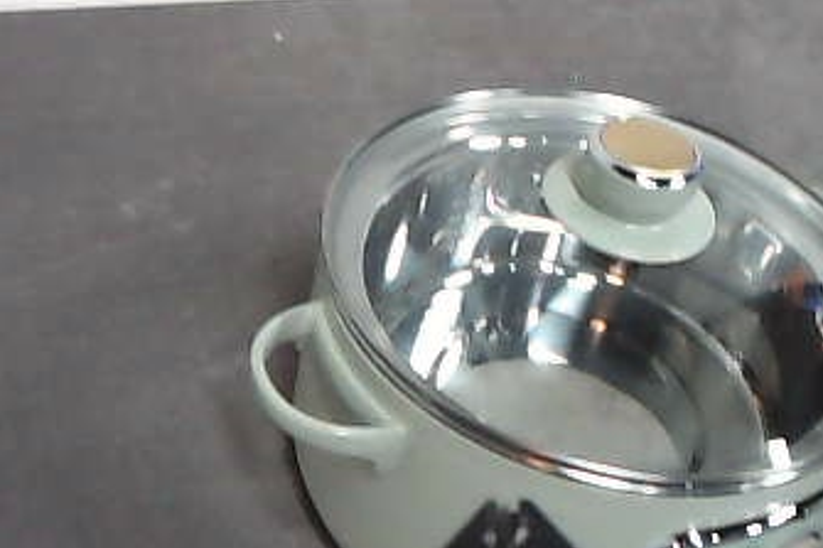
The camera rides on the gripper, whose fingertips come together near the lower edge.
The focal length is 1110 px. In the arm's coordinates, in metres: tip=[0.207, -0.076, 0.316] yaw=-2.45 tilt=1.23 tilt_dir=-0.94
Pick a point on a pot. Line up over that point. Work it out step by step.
Pot: pixel (588, 372)
Going straight down, the gripper lands: below the picture
Offset right in the picture: about 0.090 m
Offset up in the picture: about 0.330 m
Picture right, in the arm's axes = (cos(yaw), sin(yaw)) = (cos(-2.45), sin(-2.45)) = (-0.770, -0.638)
Picture up, in the arm's axes = (-sin(yaw), cos(yaw)) = (0.638, -0.770)
Move = offset right * picture right + offset up * picture up = 0.090 * (-0.770, -0.638) + 0.330 * (0.638, -0.770) = (0.141, -0.312) m
New position = tip + move = (0.207, -0.076) + (0.141, -0.312) = (0.348, -0.388) m
Distance to move = sqrt(0.141^2 + (-0.312)^2) = 0.342 m
Already lined up (within 0.02 m)? 0.342 >= 0.02, so no
